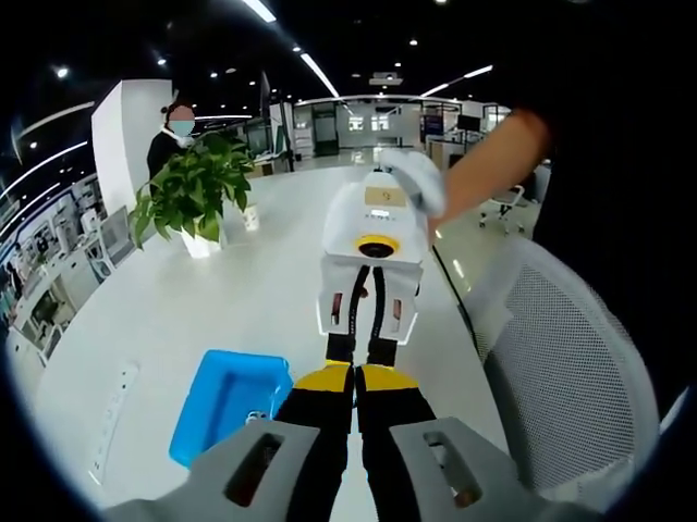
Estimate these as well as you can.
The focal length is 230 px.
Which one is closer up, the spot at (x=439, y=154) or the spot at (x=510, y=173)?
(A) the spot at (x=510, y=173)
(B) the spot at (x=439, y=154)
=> (A) the spot at (x=510, y=173)
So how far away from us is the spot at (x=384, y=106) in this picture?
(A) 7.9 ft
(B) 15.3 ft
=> (B) 15.3 ft
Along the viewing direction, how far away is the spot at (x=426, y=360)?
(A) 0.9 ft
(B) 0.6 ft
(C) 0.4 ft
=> (A) 0.9 ft
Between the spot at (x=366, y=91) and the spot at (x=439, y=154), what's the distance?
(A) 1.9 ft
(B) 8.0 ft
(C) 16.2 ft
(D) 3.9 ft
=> (B) 8.0 ft
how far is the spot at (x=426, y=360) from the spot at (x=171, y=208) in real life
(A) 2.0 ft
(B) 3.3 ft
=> (A) 2.0 ft
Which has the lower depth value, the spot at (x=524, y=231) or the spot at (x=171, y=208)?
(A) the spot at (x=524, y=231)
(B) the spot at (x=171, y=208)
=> (B) the spot at (x=171, y=208)
